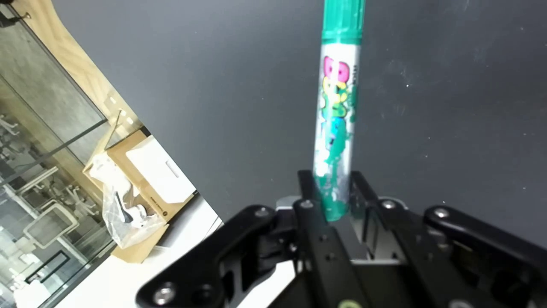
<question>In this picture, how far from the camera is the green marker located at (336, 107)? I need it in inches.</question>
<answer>5.8</answer>
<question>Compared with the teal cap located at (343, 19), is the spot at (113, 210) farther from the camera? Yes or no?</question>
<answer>Yes</answer>
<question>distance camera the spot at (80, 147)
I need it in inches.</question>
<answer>165.7</answer>
